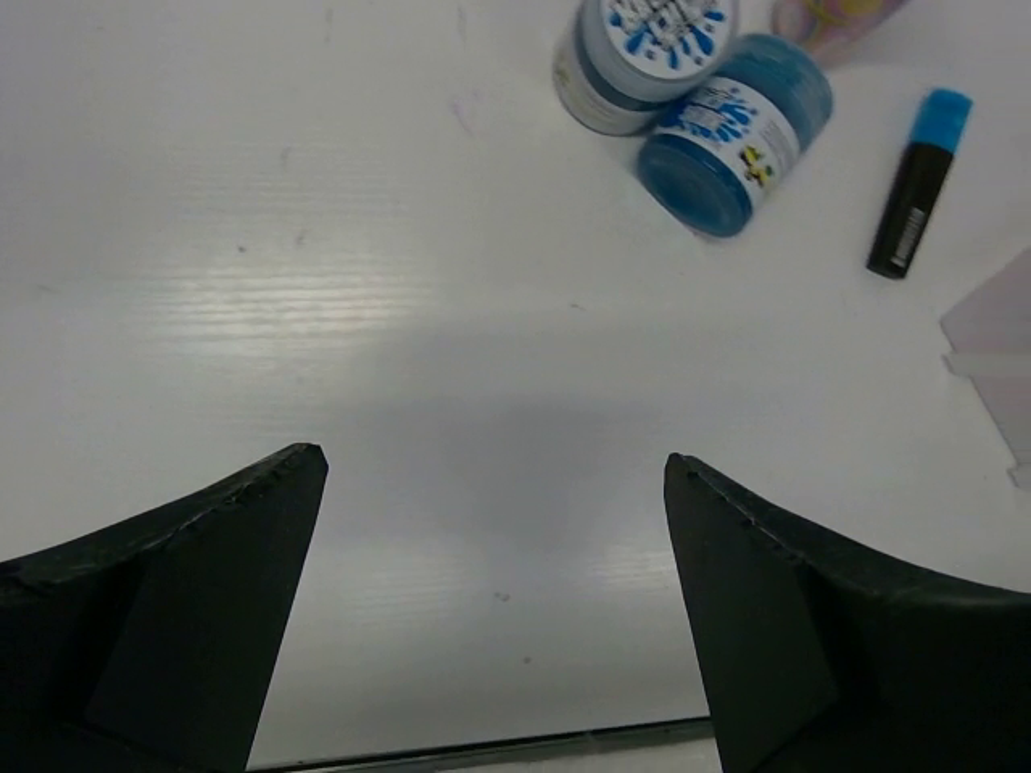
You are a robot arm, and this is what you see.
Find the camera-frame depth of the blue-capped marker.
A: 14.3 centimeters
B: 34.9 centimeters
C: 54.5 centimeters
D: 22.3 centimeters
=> B
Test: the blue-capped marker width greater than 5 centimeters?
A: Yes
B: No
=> B
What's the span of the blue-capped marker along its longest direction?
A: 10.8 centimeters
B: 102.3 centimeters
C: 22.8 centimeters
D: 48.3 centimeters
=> A
